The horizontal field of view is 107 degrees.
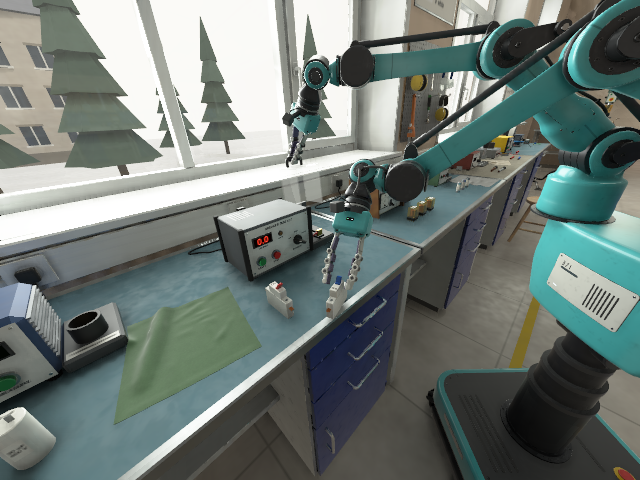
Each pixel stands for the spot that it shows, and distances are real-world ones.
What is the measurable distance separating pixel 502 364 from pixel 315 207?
53.37 inches

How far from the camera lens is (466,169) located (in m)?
1.821

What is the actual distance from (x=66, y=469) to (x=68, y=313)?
413 mm

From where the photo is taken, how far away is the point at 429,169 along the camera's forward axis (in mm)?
514

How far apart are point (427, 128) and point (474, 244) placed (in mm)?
1040

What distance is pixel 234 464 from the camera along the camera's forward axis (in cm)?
98.8

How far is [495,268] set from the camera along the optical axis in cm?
213.4

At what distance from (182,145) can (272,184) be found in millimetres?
463

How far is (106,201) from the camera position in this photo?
892 mm

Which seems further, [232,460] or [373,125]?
[373,125]

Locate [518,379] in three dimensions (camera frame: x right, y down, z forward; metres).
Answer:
(0.846, 0.594, 1.013)

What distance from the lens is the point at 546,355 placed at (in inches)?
29.52

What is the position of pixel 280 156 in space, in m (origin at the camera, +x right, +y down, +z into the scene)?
(-0.245, -0.519, 1.477)

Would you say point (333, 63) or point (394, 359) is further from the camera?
point (394, 359)

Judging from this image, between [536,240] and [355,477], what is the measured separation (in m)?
2.875

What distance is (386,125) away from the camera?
5.647ft

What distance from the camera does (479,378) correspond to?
3.360ft

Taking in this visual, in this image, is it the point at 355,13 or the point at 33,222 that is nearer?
the point at 33,222

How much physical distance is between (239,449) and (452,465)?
2.822 feet

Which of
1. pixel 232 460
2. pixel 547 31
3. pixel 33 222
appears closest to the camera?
pixel 547 31

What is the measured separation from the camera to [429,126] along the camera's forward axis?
6.583ft

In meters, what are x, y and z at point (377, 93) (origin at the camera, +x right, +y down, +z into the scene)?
(0.408, -1.040, 1.688)

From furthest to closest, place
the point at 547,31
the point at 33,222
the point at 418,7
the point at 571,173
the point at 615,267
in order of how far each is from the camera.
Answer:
the point at 418,7 → the point at 33,222 → the point at 571,173 → the point at 615,267 → the point at 547,31
